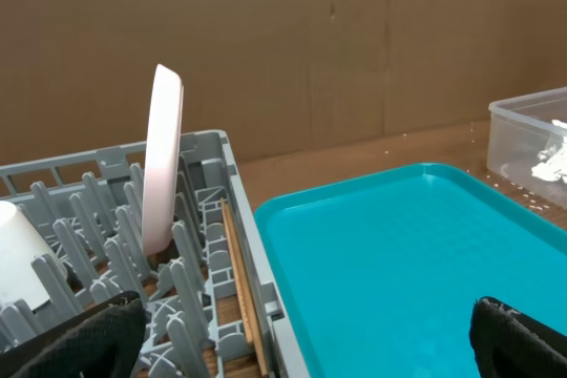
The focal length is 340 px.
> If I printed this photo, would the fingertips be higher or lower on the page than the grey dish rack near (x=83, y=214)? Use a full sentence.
The fingertips are lower in the photo.
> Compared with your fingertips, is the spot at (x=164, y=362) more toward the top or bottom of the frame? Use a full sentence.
The spot at (x=164, y=362) is closer to the bottom edge than the fingertips.
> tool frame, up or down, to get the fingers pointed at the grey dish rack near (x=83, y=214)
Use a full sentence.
To aim directly at the grey dish rack near (x=83, y=214), the end effector must shift, in its own frame, down.
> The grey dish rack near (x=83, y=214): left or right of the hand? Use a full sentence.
In the photo, the grey dish rack near (x=83, y=214) is found to the left of the gripper.
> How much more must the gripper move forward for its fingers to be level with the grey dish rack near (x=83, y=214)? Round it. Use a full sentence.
The axial distance from the jaws to the grey dish rack near (x=83, y=214) is 9 inches.
